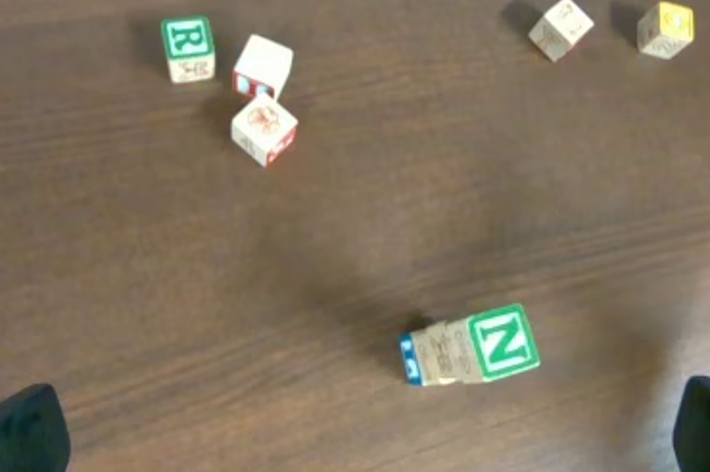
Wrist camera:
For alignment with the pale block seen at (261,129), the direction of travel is left.
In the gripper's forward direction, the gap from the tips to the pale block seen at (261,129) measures 30.0cm.
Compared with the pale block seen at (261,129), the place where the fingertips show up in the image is lower.
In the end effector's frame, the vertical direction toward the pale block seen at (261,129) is down.
